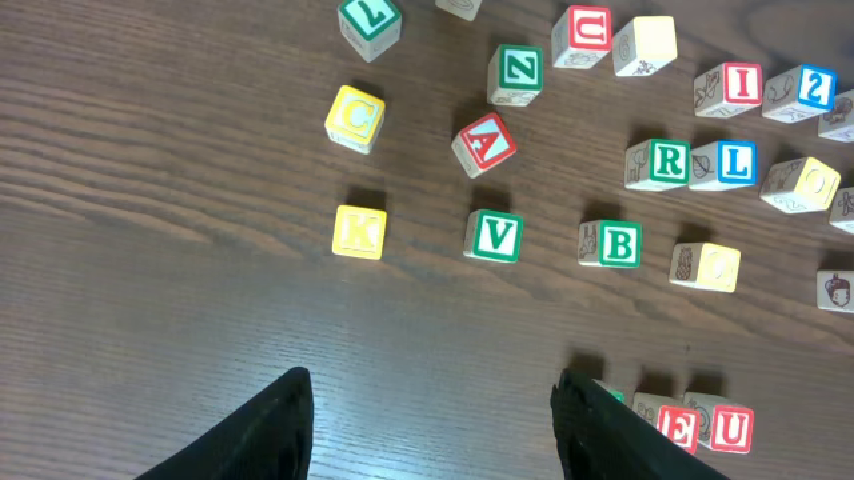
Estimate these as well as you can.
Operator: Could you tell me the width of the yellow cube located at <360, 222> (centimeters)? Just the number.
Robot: 2.9
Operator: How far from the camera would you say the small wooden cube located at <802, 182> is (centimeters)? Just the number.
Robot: 30.5
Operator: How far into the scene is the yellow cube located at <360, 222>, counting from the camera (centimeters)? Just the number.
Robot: 26.5
